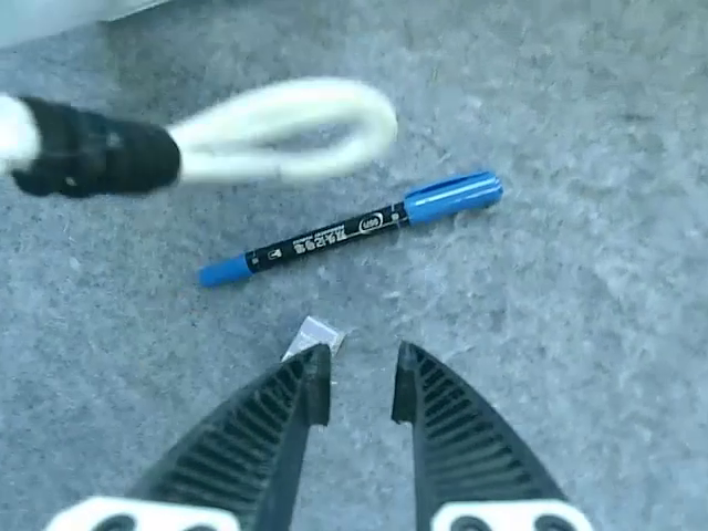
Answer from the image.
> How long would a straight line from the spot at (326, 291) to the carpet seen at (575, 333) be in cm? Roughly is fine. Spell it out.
Eleven centimetres
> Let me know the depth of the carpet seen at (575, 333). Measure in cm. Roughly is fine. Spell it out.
Twenty centimetres
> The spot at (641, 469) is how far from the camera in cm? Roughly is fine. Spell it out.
Nineteen centimetres
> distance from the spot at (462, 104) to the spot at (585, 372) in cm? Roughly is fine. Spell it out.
Thirteen centimetres
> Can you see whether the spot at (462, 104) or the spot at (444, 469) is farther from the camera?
The spot at (462, 104)
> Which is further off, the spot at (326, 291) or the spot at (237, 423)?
The spot at (326, 291)
